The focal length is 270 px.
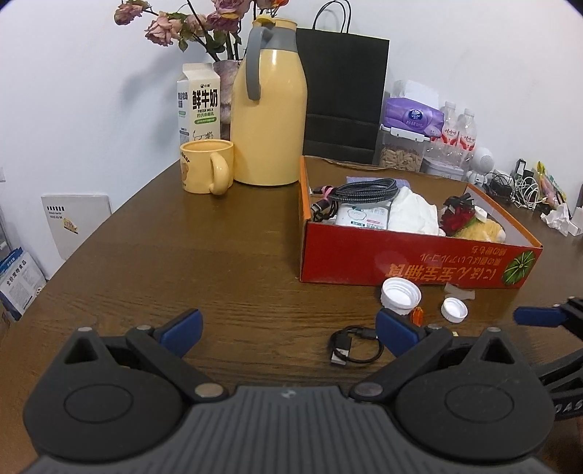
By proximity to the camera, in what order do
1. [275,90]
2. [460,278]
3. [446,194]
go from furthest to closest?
1. [446,194]
2. [275,90]
3. [460,278]

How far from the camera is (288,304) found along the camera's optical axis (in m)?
0.249

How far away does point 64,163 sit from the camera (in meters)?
0.712

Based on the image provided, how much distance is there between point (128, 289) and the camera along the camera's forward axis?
244mm

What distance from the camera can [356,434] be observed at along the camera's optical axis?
44 mm

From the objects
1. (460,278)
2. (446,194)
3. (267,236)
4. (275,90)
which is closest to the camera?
(460,278)

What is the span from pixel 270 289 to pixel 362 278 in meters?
0.094

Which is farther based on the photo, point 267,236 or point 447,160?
point 447,160

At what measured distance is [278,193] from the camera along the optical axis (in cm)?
46.9

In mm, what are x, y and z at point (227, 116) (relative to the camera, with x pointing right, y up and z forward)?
(-135, 274, 532)

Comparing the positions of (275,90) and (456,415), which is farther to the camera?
(275,90)

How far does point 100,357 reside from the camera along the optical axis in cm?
6.5

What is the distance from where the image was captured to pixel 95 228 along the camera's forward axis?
0.850 metres

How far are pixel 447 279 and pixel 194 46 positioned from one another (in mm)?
761

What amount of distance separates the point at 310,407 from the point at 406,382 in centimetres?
2.9

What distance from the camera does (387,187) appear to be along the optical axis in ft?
1.008

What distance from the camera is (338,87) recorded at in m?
0.512

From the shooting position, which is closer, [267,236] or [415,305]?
[415,305]

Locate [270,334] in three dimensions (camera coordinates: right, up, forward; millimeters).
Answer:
(-16, -76, 219)

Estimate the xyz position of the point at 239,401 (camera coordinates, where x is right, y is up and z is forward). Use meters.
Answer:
(-0.012, -0.036, 0.055)

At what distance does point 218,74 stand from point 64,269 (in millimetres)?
475

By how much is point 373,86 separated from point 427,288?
0.447m

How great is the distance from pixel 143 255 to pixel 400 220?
301mm
